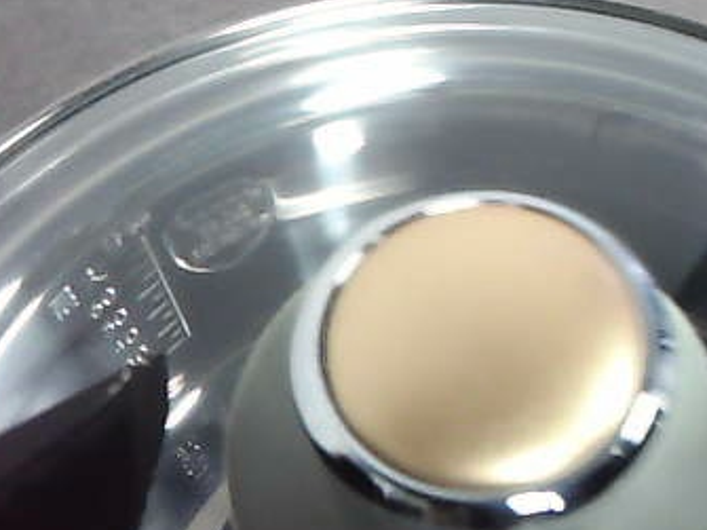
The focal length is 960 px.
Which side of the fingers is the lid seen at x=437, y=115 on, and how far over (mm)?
14 millimeters to the left

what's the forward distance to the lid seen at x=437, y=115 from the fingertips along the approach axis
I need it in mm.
Approximately 110 millimeters

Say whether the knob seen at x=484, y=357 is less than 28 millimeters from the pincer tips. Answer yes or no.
Yes

